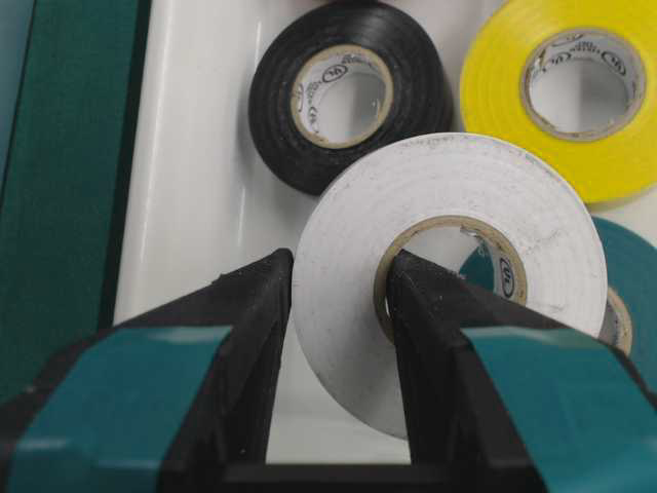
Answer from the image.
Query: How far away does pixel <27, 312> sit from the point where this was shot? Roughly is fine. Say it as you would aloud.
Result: Two hundred sixty-eight millimetres.
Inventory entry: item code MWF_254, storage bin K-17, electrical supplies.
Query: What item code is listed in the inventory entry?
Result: MWF_254
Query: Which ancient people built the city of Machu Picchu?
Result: Machu Picchu was built by the Inca.
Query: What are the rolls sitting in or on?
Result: A white tray or similar surface
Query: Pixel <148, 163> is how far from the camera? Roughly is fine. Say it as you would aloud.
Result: Two hundred eighteen millimetres.
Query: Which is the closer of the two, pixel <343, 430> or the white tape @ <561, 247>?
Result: The white tape @ <561, 247>.
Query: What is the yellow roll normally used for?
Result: Insulating electrical wires
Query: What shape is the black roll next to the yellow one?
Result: Round, like a ring
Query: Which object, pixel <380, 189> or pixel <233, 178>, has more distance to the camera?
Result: Pixel <233, 178>.
